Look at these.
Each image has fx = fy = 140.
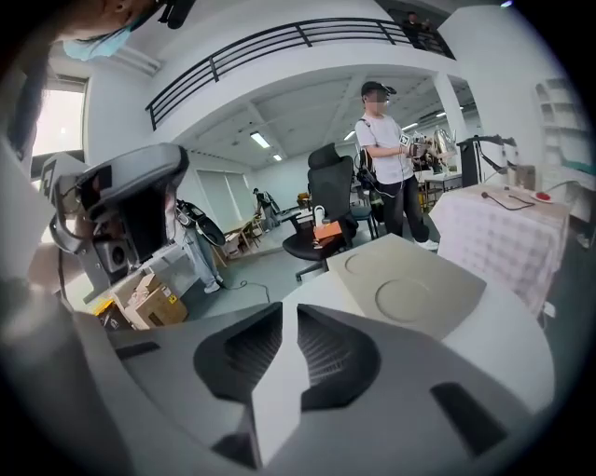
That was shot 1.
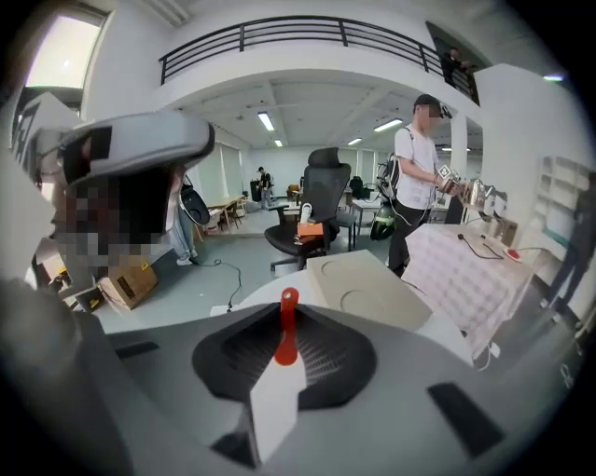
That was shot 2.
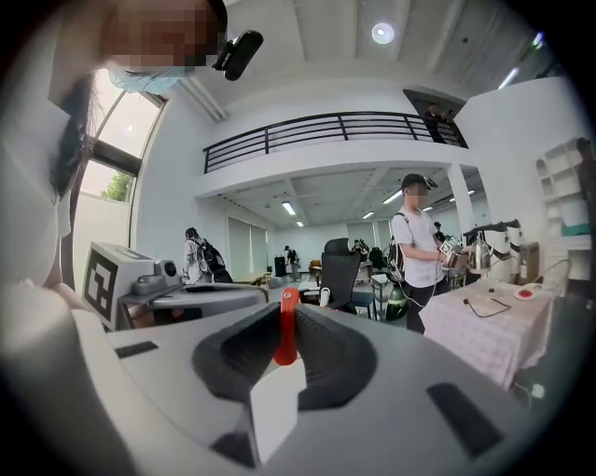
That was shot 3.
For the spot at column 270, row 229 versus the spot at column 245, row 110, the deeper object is the spot at column 270, row 229.
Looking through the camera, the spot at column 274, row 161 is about 2.26 m away.
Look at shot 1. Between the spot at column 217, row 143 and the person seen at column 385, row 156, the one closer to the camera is the person seen at column 385, row 156.
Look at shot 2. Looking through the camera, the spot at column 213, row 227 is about 3.02 m away.
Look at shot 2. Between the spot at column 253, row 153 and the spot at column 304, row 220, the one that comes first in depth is the spot at column 304, row 220.
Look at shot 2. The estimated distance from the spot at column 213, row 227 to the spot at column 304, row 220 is 2.68 m.
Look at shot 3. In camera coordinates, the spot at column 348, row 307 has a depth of 1.11 m.
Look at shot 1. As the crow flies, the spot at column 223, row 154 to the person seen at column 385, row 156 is 4.31 m.
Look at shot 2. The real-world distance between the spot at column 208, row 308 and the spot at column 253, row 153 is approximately 5.41 m.
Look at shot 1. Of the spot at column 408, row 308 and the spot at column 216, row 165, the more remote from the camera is the spot at column 216, row 165.
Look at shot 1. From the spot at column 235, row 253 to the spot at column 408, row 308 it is 3.41 m.
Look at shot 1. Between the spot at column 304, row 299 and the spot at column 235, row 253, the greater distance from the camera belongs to the spot at column 235, row 253.
